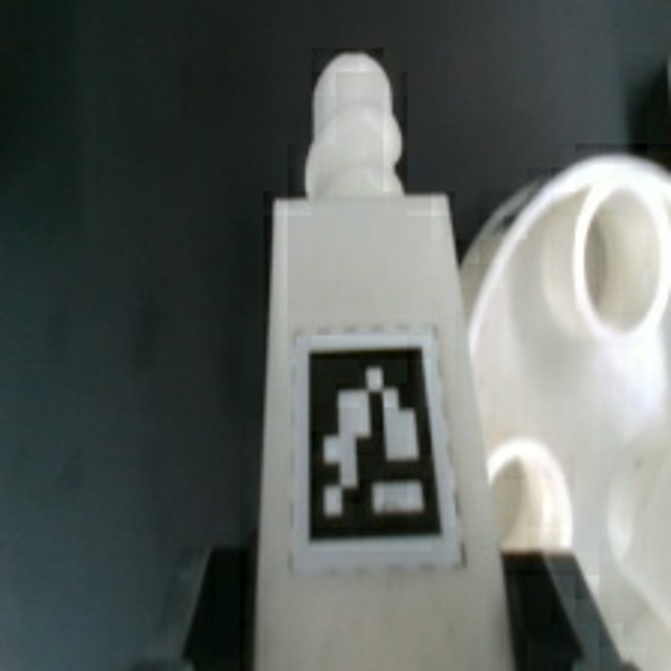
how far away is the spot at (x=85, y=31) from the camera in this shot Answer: 16.7 cm
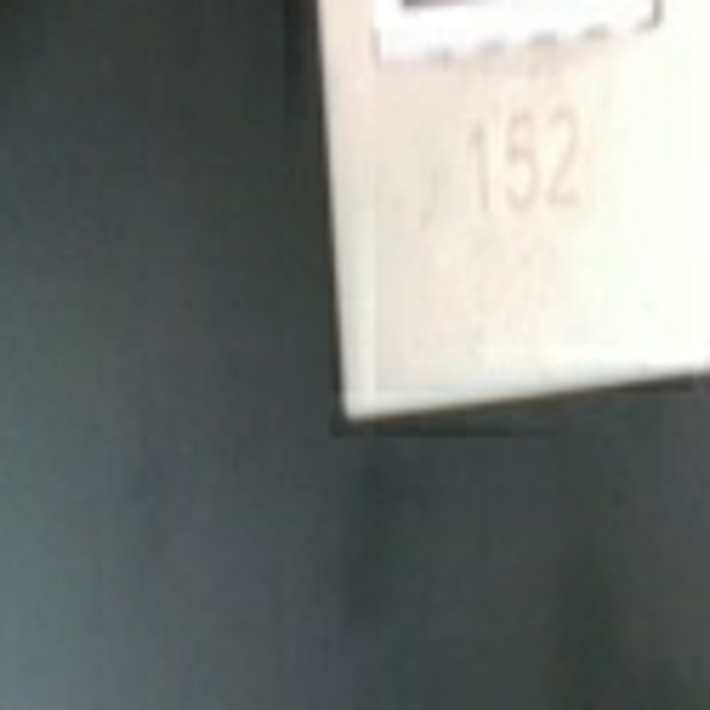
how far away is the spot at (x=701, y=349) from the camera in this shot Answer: 8.0 cm
